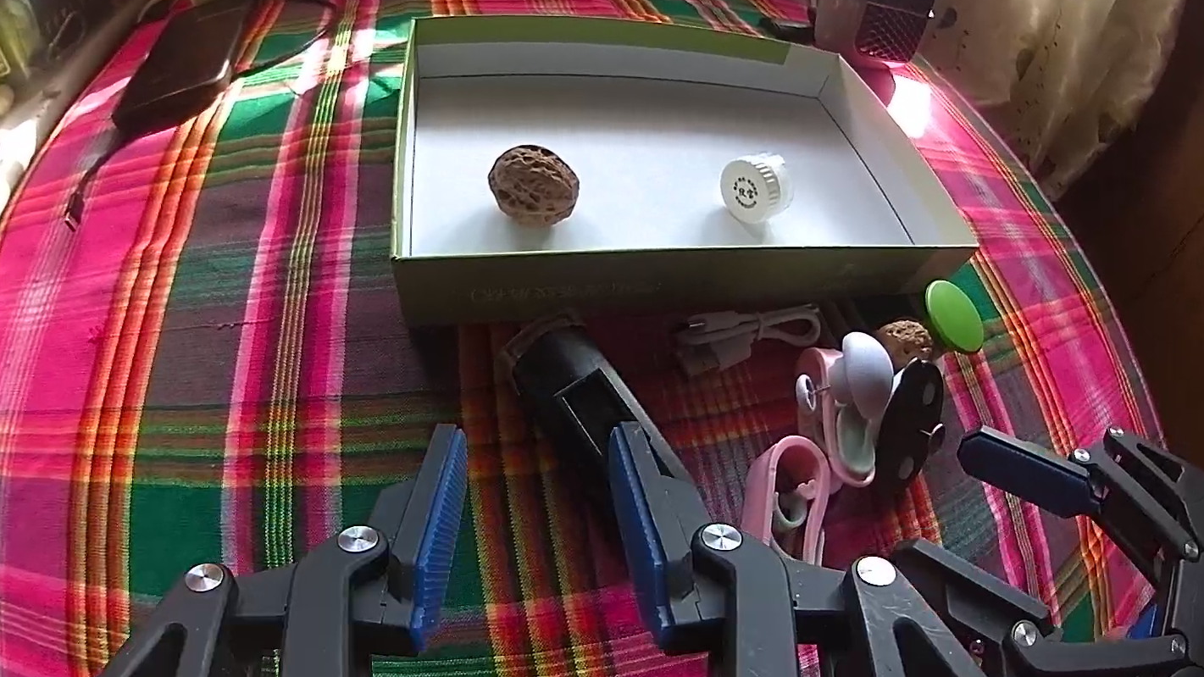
<question>Which way in the image would the pink clip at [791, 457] need to slide to cover the walnut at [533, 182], left or right? Answer in JSON.</question>
<answer>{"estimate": "left"}</answer>
<question>Excluding the object nearer the left edge of the view, which one remains, the walnut or the pink clip? Answer in JSON.</question>
<answer>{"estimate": "the pink clip"}</answer>
